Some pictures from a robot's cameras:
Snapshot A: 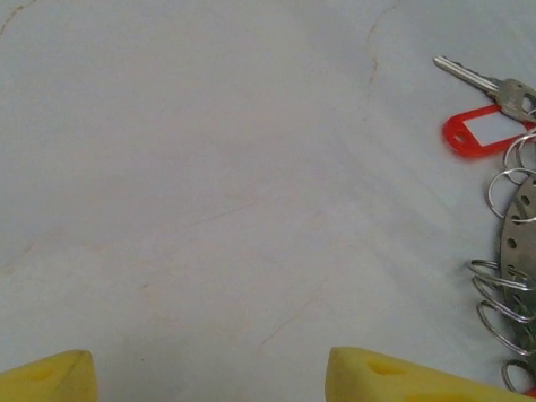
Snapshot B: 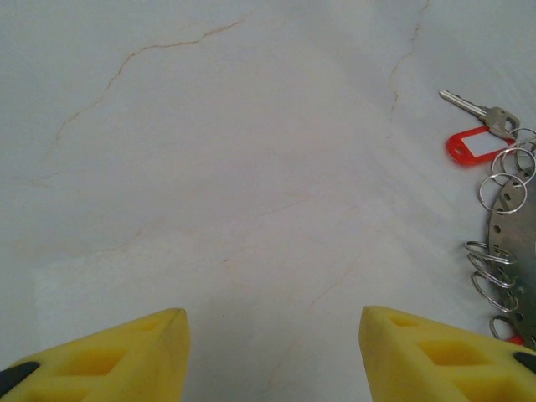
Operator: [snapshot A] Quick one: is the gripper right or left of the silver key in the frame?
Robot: left
